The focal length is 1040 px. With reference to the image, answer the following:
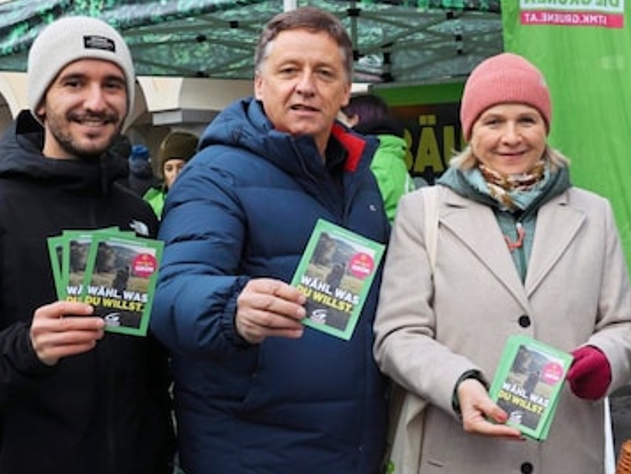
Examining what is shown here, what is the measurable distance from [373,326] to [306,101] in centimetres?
51

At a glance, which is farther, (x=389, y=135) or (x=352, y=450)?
(x=389, y=135)

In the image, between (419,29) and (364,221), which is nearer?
(364,221)

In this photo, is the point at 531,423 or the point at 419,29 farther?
the point at 419,29

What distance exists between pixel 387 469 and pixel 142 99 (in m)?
12.2

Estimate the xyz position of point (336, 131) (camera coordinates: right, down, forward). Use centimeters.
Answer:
(5, -24, 242)

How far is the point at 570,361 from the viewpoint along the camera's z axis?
2.01 metres

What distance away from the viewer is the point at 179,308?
2031 mm

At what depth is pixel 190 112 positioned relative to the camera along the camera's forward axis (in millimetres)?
11667

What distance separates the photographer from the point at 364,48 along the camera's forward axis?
7135 mm

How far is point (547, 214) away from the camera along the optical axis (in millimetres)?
2314

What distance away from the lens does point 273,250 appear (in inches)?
88.2

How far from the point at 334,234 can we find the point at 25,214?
0.62m

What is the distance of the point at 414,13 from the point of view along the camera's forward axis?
252 inches

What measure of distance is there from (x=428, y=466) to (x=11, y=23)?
421cm

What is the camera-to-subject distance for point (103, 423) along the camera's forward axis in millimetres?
2165

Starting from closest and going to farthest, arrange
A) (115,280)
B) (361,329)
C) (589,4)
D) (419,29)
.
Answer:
(115,280), (361,329), (589,4), (419,29)

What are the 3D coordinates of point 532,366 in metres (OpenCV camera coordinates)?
(0.43, 0.26, 2.04)

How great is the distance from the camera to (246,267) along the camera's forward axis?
224 centimetres

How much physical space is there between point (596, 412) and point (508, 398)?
1.32ft

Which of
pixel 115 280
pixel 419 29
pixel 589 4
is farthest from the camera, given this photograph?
pixel 419 29

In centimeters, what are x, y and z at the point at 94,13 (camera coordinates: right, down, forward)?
(-102, -105, 507)

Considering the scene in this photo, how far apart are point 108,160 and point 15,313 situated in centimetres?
38
